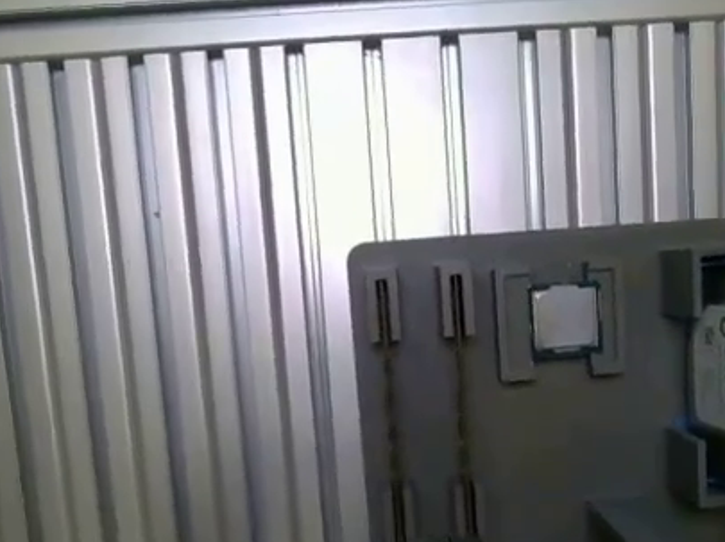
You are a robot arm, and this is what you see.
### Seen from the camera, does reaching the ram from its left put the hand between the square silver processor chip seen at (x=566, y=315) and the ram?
No

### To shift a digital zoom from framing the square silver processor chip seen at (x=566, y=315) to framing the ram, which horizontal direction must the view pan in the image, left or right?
Left

